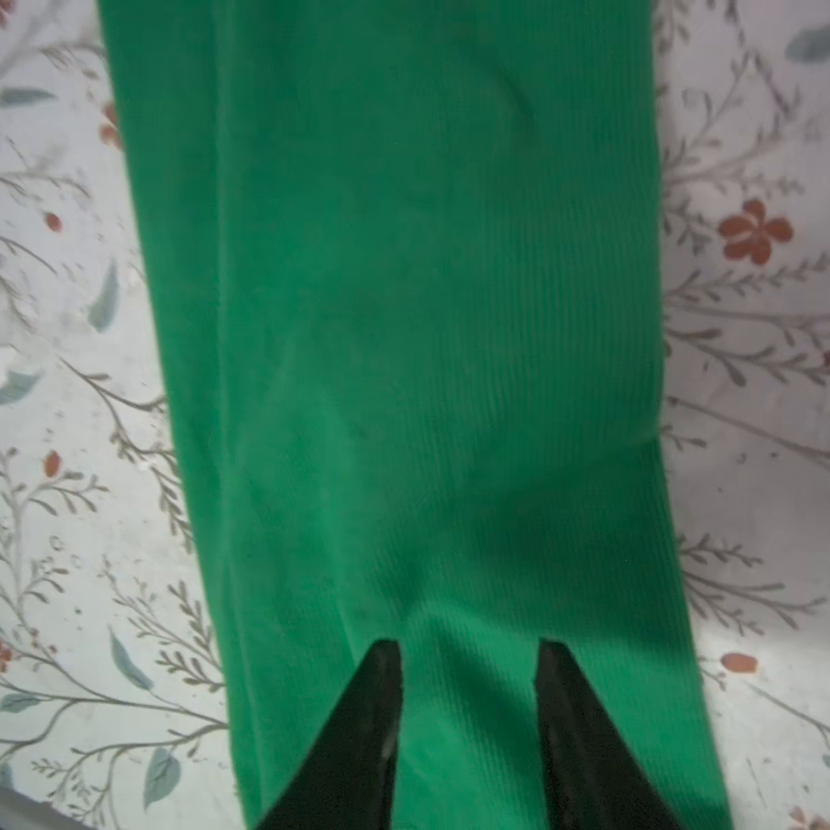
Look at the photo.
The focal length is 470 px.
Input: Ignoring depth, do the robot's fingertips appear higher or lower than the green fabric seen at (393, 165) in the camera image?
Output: lower
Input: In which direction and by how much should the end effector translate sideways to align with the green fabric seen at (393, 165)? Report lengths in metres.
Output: left: 0.018
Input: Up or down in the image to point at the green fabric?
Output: up
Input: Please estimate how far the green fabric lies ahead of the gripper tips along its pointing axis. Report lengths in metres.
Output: 0.069
